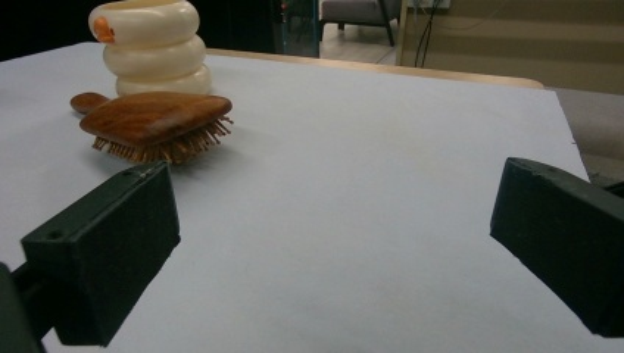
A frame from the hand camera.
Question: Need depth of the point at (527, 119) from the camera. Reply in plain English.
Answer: I'd estimate 29.2 centimeters.

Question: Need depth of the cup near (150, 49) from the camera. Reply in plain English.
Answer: I'd estimate 30.6 centimeters.

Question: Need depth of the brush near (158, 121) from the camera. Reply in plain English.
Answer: I'd estimate 22.0 centimeters.

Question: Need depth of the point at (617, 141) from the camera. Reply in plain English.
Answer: I'd estimate 128.1 centimeters.

